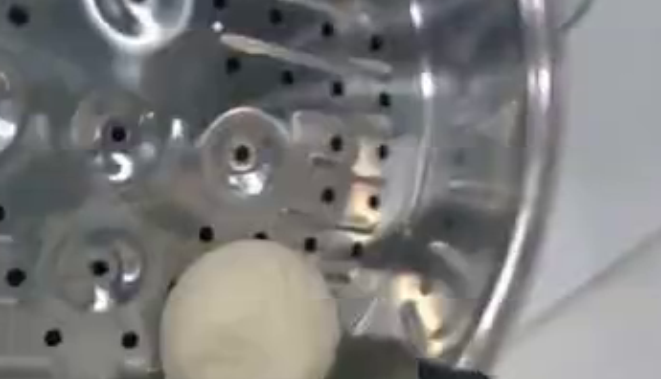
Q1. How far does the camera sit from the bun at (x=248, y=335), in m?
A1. 0.224 m

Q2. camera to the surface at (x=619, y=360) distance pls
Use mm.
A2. 500 mm

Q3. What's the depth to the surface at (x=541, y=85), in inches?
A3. 9.2 in

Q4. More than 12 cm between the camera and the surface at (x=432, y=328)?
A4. yes

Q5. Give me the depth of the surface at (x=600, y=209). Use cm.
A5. 59.3 cm

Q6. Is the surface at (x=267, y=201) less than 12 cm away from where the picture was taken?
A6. no

